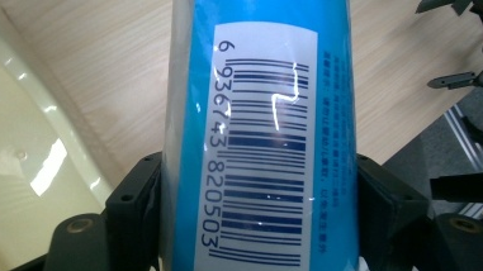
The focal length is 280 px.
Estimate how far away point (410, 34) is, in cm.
37.7
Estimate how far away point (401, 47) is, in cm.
37.4
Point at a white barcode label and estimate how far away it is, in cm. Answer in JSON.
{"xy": [256, 182], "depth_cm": 6.5}
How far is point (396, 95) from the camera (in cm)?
37.4
